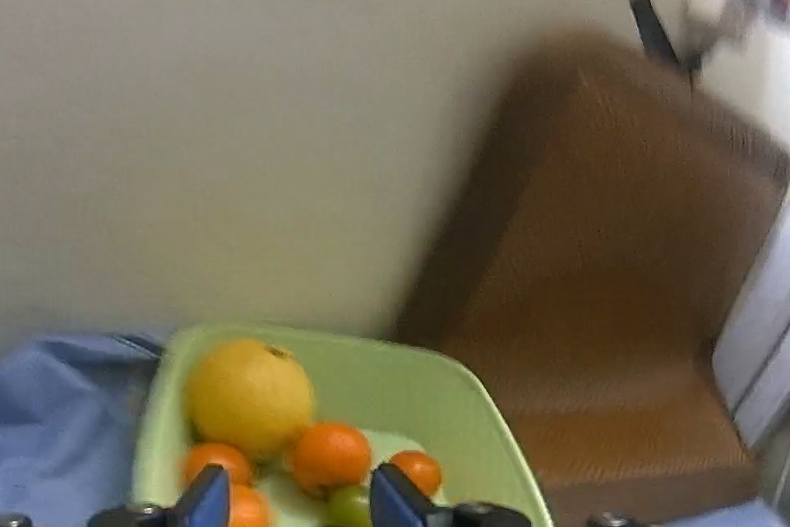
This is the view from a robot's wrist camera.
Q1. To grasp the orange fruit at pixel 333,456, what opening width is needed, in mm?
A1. 40 millimeters.

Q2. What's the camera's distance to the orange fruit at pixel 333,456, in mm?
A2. 285 millimeters.

